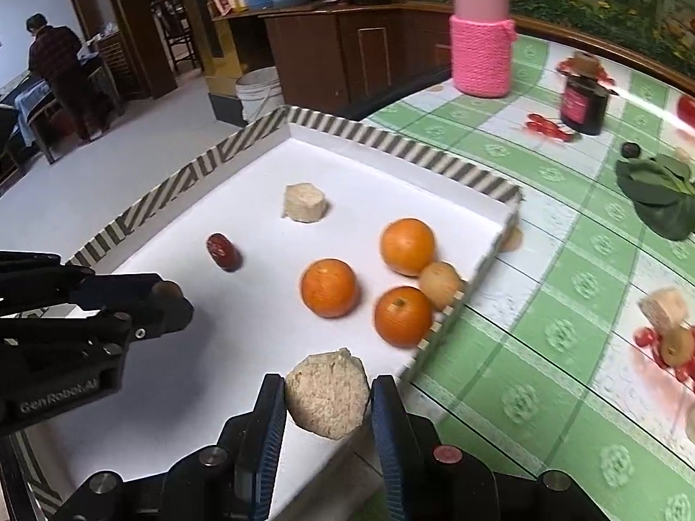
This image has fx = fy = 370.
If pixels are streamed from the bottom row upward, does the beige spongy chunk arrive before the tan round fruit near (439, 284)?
no
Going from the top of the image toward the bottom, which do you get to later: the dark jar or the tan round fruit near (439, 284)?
the tan round fruit
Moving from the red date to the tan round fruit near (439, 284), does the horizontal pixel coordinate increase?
yes
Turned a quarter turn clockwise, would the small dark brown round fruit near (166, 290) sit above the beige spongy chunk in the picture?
yes
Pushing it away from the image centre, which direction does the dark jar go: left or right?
right
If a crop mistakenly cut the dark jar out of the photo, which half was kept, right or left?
left
